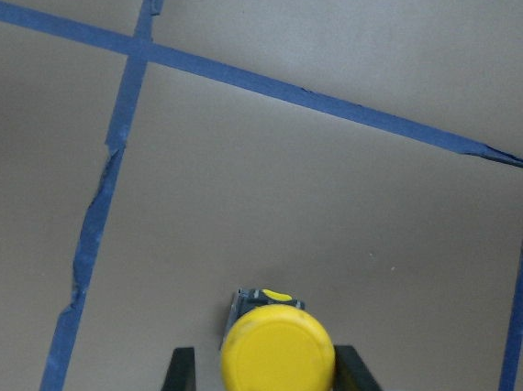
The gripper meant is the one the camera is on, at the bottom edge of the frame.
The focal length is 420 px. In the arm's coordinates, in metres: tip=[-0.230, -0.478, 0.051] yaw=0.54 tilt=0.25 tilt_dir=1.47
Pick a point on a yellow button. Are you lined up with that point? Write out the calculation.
Yellow button: at (277, 352)
Going straight down, the gripper lands at: (263, 373)
Error right in the image ≈ 0.000 m
Error up in the image ≈ 0.012 m
Image right, in the arm's axes = (cos(yaw), sin(yaw)) = (cos(0.54), sin(0.54)) = (0.858, 0.514)
Image up, in the arm's axes = (-sin(yaw), cos(yaw)) = (-0.514, 0.858)
Move = error right · image right + error up · image up = 0.000 · (0.858, 0.514) + 0.012 · (-0.514, 0.858) = (-0.006, 0.010) m
New position = tip + move = (-0.230, -0.478) + (-0.006, 0.010) = (-0.236, -0.468) m
Length of the move = √((-0.006)² + 0.010²) = 0.012 m
Lined up (within 0.02 m)? 0.012 < 0.02, so yes
